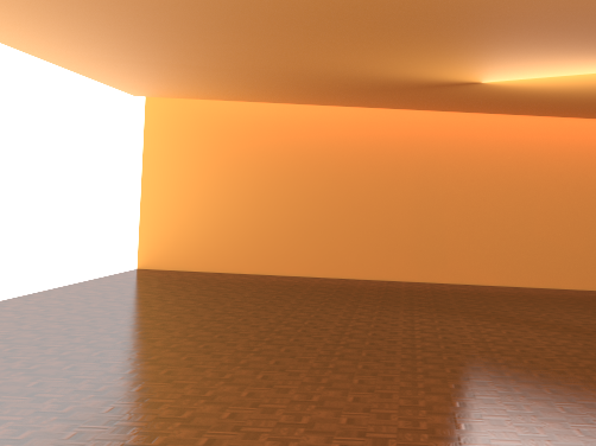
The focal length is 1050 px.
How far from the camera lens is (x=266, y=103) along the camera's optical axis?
35.4 ft

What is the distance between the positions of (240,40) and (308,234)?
4.61m

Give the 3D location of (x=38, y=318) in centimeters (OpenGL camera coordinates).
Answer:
(-153, -57, -649)

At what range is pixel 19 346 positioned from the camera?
5.32m

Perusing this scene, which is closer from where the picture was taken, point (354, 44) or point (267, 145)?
point (354, 44)

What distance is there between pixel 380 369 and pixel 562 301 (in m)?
4.49

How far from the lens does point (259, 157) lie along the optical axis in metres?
10.8

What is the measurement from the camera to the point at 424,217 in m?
10.6

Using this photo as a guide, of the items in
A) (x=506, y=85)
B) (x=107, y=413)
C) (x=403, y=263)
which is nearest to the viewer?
(x=107, y=413)

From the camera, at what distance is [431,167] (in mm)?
10633

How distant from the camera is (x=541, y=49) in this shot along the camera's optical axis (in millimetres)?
5912

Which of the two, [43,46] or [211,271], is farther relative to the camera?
[211,271]

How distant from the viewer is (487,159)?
34.7 ft

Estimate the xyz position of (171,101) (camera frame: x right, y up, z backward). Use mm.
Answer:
(-1273, 1240, -10903)

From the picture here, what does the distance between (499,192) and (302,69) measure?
12.2 feet

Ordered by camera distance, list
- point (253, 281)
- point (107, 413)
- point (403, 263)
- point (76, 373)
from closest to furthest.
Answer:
1. point (107, 413)
2. point (76, 373)
3. point (253, 281)
4. point (403, 263)

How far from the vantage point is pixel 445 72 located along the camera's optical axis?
285 inches

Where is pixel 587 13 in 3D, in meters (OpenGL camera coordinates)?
(1.34, 0.98, -4.77)

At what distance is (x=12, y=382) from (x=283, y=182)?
6602 millimetres

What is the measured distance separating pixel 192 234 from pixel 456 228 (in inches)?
106

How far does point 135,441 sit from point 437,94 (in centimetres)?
580

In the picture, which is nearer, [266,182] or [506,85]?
[506,85]

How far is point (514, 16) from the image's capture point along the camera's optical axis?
16.2ft
